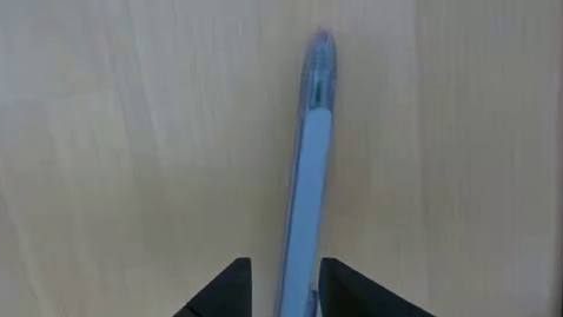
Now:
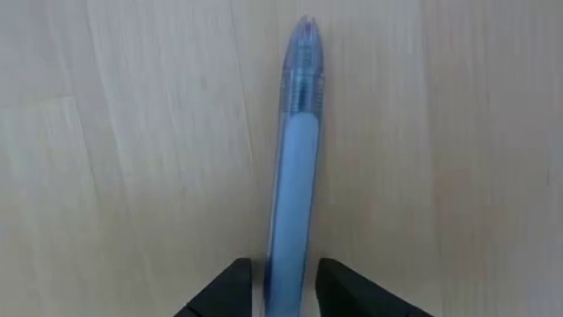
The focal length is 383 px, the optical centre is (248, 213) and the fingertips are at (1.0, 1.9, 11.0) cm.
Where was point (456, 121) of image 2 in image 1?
[439, 120]
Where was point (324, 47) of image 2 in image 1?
[337, 53]
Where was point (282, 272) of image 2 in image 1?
[298, 243]
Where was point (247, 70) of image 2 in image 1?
[271, 70]
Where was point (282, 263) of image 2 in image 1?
[297, 238]
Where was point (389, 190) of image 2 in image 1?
[384, 176]
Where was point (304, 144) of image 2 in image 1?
[320, 136]
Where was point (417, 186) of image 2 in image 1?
[407, 174]
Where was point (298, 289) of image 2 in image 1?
[311, 257]
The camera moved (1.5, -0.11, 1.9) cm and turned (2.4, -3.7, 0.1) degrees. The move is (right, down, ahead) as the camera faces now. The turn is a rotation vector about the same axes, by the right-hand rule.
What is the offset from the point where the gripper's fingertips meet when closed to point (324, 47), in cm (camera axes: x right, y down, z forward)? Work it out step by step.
Match in image 1: (337, 53)
Lens distortion: small
Corrected for the turn = (337, 53) rotated by (-2.4, 3.7, -0.1) degrees = (362, 69)
Shift in x = 362 - 324 = 38 px
Pixels from centre = 362 - 248 = 114 px
Depth = (focal length · move right - pixels from centre · move ahead) / shift = (383 · 1.5 - 114 · 1.9) / 38 = (574.5 - 216.6) / 38 = 357.9 / 38 = 9.4 cm
Right of the camera = (x - centre x) · depth / focal length = (324 - 248) · 9.4 / 383 = 1.9 cm
Down from the camera = (y - centre y) · depth / focal length = (47 - 213) · 9.4 / 383 = -4.1 cm
From the fingertips = (right, down, depth) - fingertips = (1.9, -4.1, 9.4) - (1.0, 1.9, 11.0) = (0.9, -6.0, -1.6) cm
If I closed now, would that point be between the fingertips? no
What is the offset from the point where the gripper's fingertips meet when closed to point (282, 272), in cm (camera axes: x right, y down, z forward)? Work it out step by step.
Match in image 1: (298, 243)
Lens distortion: small
Corrected for the turn = (298, 243) rotated by (-2.4, 3.7, -0.1) degrees = (324, 260)
Shift in x = 324 - 282 = 42 px
Pixels from centre = 324 - 248 = 76 px
Depth = (focal length · move right - pixels from centre · move ahead) / shift = (383 · 1.5 - 76 · 1.9) / 42 = (574.5 - 144.4) / 42 = 430.1 / 42 = 10.2 cm
Right of the camera = (x - centre x) · depth / focal length = (282 - 248) · 10.2 / 383 = 0.9 cm
Down from the camera = (y - centre y) · depth / focal length = (272 - 213) · 10.2 / 383 = 1.6 cm
From the fingertips = (right, down, depth) - fingertips = (0.9, 1.6, 10.2) - (1.0, 1.9, 11.0) = (-0.1, -0.3, -0.8) cm
If I closed now, would that point be between the fingertips? yes
